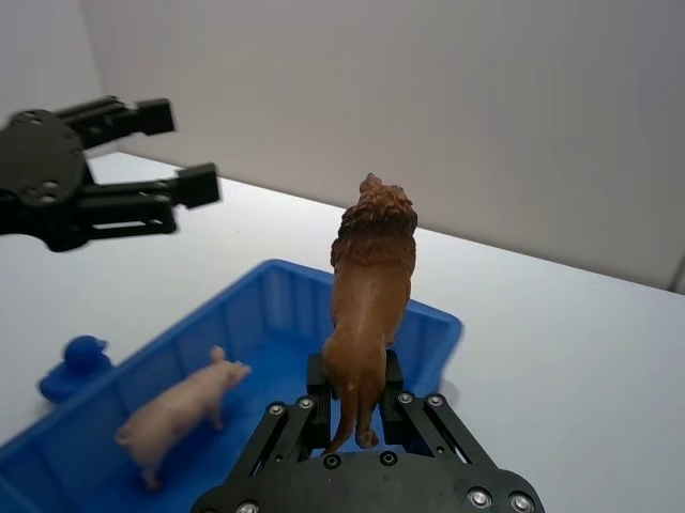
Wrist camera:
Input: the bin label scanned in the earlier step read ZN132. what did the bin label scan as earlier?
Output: ZN132
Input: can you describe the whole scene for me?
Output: a brown toy lion is held in a black gripper at the bottom of the view, above a blue plastic bin with a pink toy pig inside. a blue rubber duck sits on the white table to the left of the bin, and a second black gripper is open at the upper left. behind the table is a plain, light wall.
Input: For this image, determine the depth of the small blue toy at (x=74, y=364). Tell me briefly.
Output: The small blue toy at (x=74, y=364) appears at a camera distance of 31.7 cm.
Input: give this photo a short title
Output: robot gripper holding a toy lion
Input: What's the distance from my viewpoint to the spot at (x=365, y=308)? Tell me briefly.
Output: From where the picture was taken, the spot at (x=365, y=308) is about 14.7 cm away.
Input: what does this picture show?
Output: a black gripper holds a brown lion figurine over a blue bin with a toy pig in it, while another gripper reaches in from the left.
